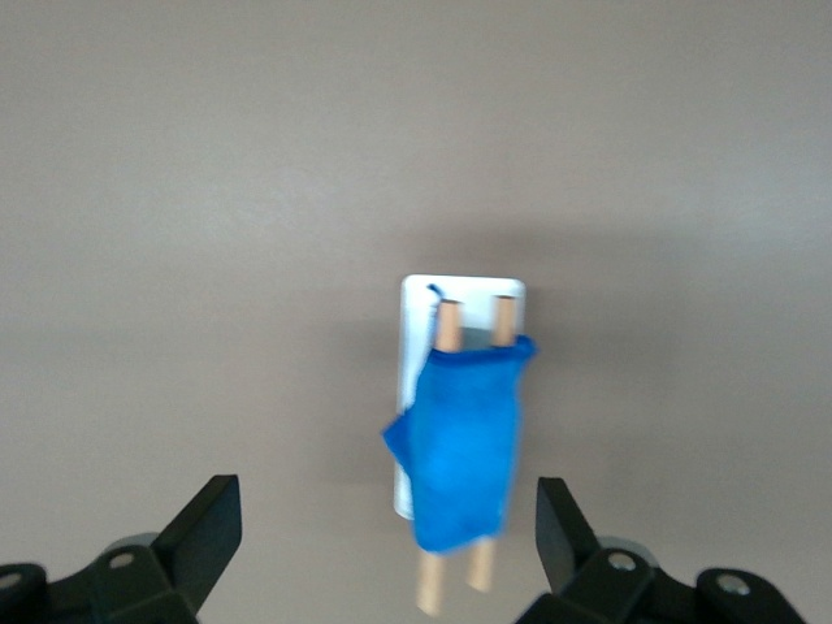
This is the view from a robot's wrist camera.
[request] Say how far the tool tip is from the cloth seen at (455, 441). Roughly is fine.
[reply] 0.20 meters.
